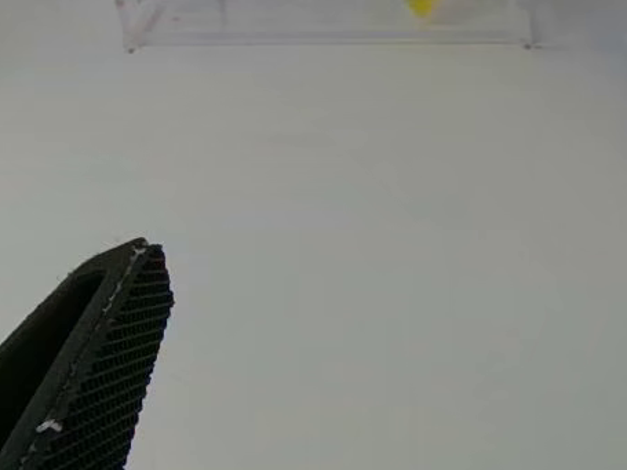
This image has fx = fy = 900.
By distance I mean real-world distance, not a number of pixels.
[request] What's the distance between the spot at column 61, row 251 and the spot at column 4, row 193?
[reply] About 5.9 cm
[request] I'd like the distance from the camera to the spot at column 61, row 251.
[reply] About 38.2 cm
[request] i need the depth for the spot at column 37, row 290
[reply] About 36.2 cm
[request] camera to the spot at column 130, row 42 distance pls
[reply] About 54.4 cm
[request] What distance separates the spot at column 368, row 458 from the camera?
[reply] About 27.5 cm
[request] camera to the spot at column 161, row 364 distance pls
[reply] About 31.8 cm
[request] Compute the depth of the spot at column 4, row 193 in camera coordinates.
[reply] About 42.3 cm
